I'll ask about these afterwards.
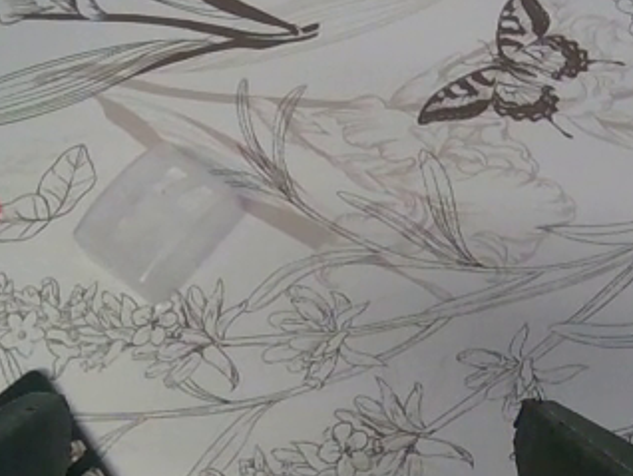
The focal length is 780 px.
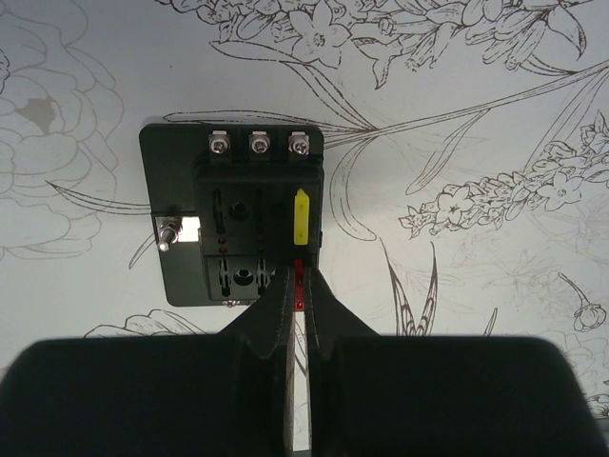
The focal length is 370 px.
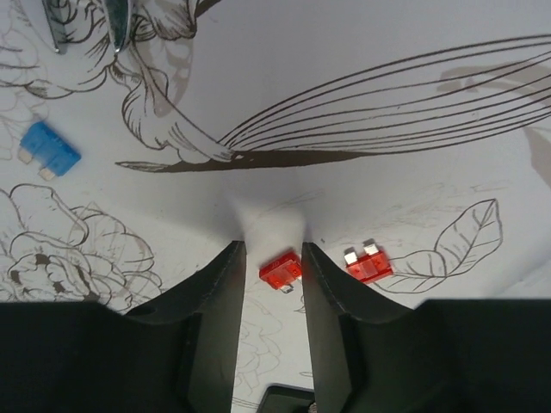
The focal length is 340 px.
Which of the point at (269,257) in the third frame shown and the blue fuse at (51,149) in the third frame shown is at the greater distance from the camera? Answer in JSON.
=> {"answer": "point at (269,257) in the third frame shown"}
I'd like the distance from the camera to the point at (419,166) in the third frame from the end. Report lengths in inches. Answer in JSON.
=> {"answer_in": 13.7}
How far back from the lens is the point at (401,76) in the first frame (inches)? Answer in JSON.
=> {"answer_in": 14.8}
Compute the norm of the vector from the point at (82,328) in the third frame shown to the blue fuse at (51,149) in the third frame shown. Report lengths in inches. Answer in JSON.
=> {"answer_in": 4.7}
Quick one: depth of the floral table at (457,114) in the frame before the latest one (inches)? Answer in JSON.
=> {"answer_in": 6.0}
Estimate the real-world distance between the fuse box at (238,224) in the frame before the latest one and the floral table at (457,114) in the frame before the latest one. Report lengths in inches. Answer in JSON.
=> {"answer_in": 3.9}
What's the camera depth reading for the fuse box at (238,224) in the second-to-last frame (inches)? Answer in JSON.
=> {"answer_in": 5.6}
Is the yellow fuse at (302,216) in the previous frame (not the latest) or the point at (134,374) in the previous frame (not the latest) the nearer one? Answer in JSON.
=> {"answer": "point at (134,374) in the previous frame (not the latest)"}
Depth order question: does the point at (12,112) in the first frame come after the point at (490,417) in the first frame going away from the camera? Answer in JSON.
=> {"answer": true}
